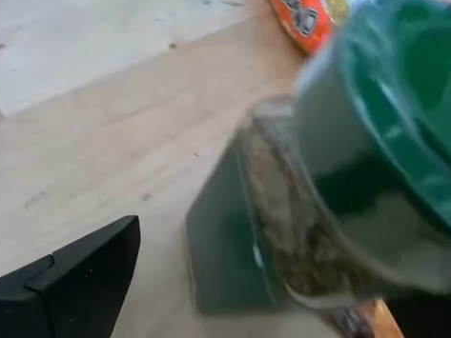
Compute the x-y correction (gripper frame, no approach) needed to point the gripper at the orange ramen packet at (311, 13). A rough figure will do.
right: 0.04 metres / up: 0.08 metres
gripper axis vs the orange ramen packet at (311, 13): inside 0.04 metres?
no
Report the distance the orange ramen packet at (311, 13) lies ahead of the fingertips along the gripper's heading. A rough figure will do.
0.10 metres
